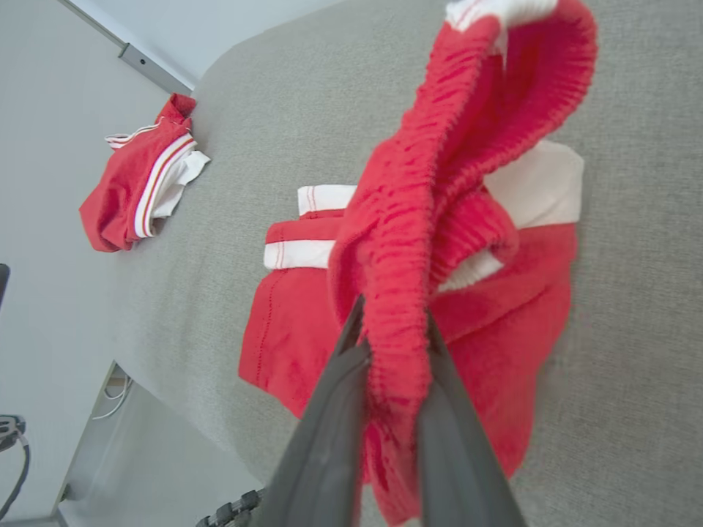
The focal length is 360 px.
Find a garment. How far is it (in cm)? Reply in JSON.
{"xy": [158, 162], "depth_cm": 37.3}
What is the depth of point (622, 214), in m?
0.160
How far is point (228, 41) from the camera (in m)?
0.737
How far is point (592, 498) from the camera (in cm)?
13.9
